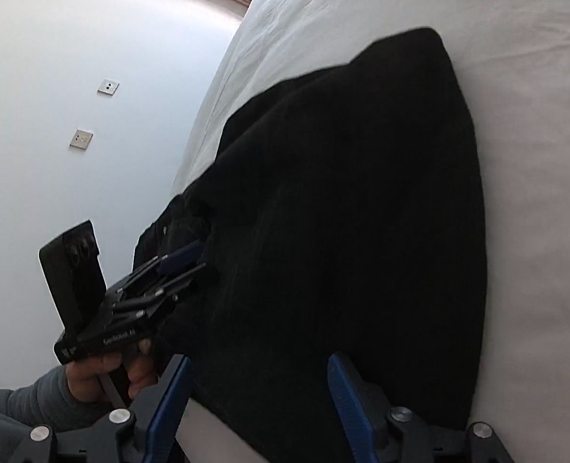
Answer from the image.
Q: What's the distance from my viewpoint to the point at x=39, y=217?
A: 86.0 centimeters
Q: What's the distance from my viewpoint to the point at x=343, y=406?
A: 8.7 centimeters
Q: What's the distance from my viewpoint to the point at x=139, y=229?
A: 110.9 centimeters
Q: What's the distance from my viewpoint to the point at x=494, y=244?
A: 8.6 centimeters
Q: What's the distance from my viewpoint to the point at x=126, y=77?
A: 117.5 centimeters
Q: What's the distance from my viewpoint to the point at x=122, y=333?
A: 18.2 centimeters
